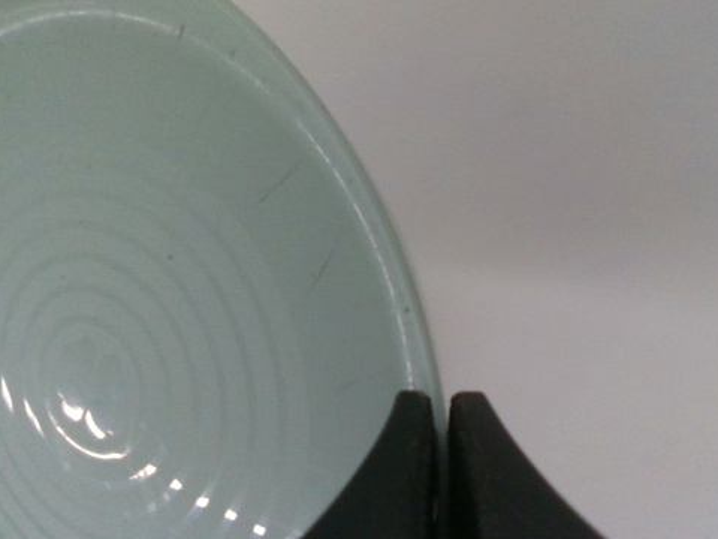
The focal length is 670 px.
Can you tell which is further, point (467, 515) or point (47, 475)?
point (47, 475)

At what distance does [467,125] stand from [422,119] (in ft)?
0.058

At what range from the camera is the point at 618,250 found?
0.234 meters

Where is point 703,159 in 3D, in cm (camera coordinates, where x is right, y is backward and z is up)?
(11.7, -22.5, 3.7)

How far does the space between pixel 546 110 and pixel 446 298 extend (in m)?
0.078

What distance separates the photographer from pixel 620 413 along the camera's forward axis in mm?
232

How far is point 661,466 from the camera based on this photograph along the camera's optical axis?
22.7 cm

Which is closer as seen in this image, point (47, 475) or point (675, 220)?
point (47, 475)

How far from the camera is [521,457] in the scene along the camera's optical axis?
0.303 ft

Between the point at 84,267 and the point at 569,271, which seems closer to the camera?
the point at 84,267

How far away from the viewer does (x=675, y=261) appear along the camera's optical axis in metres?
0.228

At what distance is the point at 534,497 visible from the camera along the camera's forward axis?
0.082 meters

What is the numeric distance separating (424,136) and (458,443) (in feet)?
0.584

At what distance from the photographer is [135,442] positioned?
147 millimetres

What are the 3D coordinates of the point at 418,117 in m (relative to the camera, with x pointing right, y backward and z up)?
(0.023, -0.260, 0.058)

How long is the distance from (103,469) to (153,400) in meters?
0.021

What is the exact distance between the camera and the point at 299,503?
135 mm
